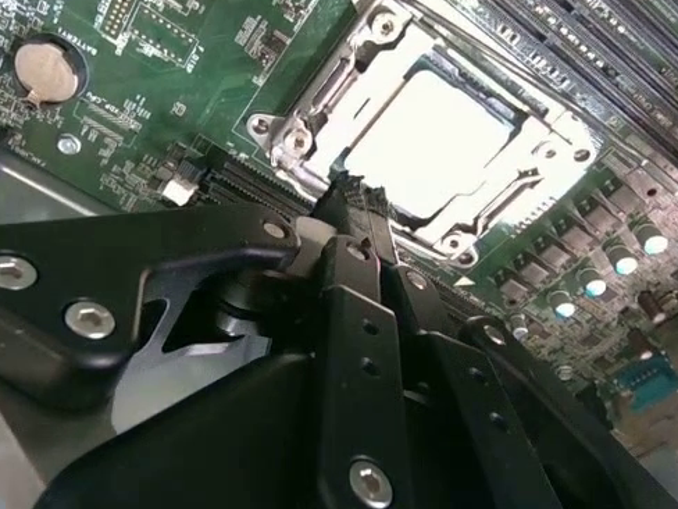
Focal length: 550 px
Which is farther from the spot the photo was taken from, the surface at (167, 260) or the closed cpu cover at pixel (352, 71)? -> closed cpu cover at pixel (352, 71)
For the log: distance between the surface at (559, 435) and the closed cpu cover at pixel (352, 71), in meters? No need to be exact. Leave out the unit. -> 0.12
I need to know: is the surface at (300, 95) over 0.1 m from the camera? -> Yes.
Distance between the surface at (167, 260) and the surface at (191, 121) please
Answer in meters. No need to be exact. Leave out the unit. -> 0.11
How far is the surface at (464, 238) from me, looking through this camera, in meters? No need to be exact. Leave out the unit. -> 0.21
depth of the surface at (525, 50)
Answer in meters. No need to be exact. Leave out the unit. -> 0.17
